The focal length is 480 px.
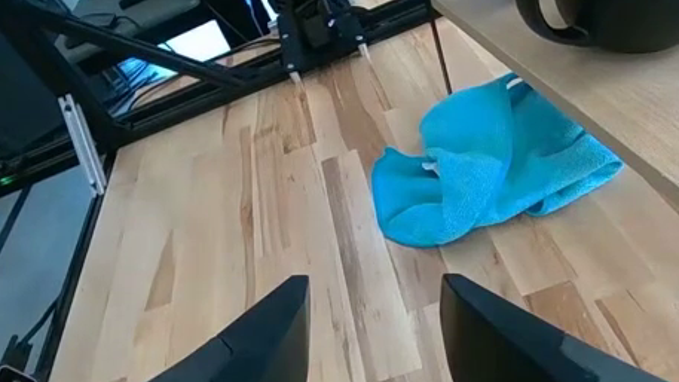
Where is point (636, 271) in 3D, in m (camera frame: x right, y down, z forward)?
(0.217, 0.059, 0.351)

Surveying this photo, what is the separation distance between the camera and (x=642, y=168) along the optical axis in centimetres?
24.2

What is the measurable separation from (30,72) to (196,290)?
415 millimetres

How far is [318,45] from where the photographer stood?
28.30 inches

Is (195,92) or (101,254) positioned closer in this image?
(101,254)

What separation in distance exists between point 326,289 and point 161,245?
0.233m

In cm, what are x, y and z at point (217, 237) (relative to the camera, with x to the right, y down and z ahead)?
(-13.5, 5.1, 53.6)

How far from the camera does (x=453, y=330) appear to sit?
0.312ft

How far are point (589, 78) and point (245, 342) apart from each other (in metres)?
0.289

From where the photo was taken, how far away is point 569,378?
0.198ft

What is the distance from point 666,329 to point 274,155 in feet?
1.446

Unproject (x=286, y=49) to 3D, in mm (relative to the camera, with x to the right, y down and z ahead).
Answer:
(-80, -210, 731)

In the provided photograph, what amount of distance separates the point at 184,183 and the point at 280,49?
26.0cm

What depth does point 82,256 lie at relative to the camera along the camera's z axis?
596mm

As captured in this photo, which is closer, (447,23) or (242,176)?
(242,176)

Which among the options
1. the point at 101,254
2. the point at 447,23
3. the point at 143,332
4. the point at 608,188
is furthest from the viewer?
the point at 447,23

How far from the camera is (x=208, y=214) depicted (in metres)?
0.570

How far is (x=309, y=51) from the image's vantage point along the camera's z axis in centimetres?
72.1

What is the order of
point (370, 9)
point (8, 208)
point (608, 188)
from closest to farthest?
point (608, 188) → point (370, 9) → point (8, 208)

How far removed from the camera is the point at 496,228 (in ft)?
1.372

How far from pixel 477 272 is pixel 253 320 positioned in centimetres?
34.1

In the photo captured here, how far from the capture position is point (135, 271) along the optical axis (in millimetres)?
541
